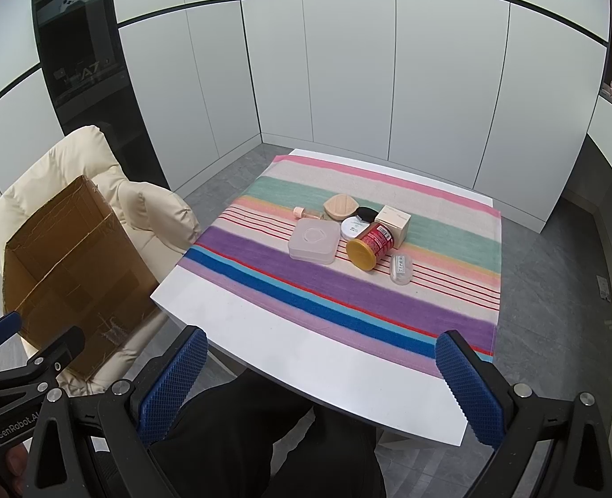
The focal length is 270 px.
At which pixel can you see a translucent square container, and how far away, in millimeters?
(313, 240), 468 millimeters

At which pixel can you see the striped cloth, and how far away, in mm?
(363, 300), 408 mm

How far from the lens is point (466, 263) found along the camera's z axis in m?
0.433

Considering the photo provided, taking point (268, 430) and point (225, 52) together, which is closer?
point (268, 430)

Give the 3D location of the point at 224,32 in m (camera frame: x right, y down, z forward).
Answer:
(-0.470, -1.199, 1.127)

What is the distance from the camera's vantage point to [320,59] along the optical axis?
1.148 m

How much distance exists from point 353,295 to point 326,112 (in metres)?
1.257

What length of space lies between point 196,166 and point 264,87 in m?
0.631

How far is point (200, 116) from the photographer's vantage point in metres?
1.312

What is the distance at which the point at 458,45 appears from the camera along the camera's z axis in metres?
0.743

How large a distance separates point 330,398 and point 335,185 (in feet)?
1.476

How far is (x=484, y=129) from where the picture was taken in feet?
3.035

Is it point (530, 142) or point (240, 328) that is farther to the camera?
point (530, 142)

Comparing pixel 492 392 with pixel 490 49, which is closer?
pixel 492 392

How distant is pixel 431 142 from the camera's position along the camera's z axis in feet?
3.733

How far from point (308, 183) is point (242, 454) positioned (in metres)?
0.549

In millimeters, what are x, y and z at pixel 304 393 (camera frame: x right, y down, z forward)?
(-4, 189, 327)

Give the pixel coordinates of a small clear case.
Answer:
[401, 269]

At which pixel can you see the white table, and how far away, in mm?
(319, 353), 359 mm

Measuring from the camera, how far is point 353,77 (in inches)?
44.53

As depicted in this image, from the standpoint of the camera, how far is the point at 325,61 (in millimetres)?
1141
